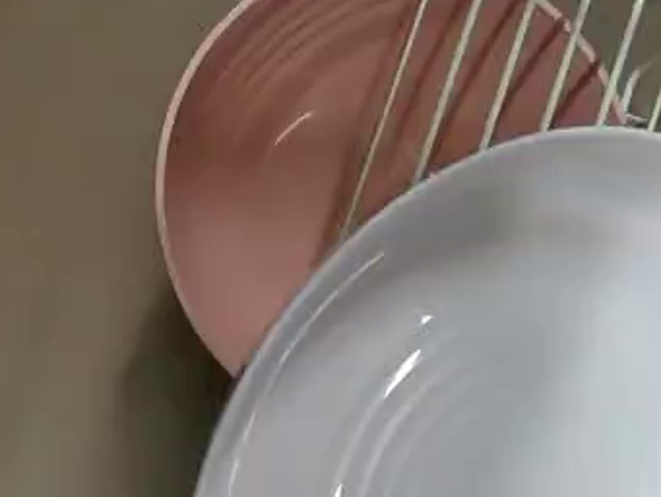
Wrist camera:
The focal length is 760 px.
<question>How far from the pink plate at pixel (x=287, y=144) is the reddish-pink bowl at pixel (x=278, y=183) in cm? Digits only.</question>
<answer>2</answer>
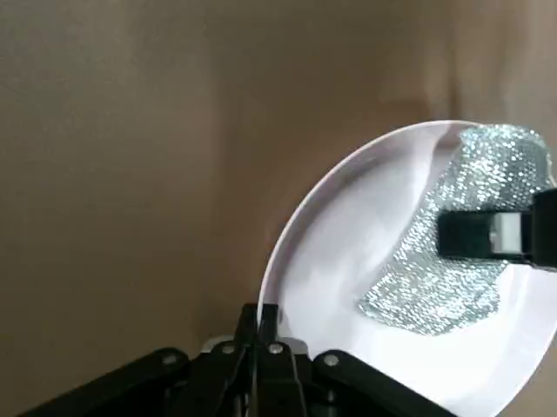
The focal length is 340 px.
<question>How far from the sponge at pixel (x=453, y=261) is the plate at pixel (x=349, y=251) in cm? Digits only.</question>
<answer>6</answer>
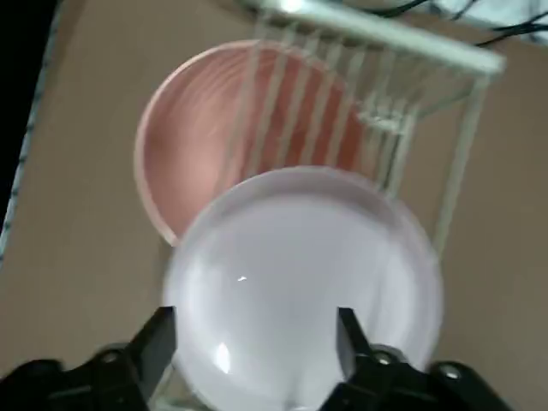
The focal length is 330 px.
<question>How far from the salmon-pink dish at pixel (x=215, y=129) is the plate at pixel (x=300, y=282) in cm? Digits only.</question>
<answer>20</answer>
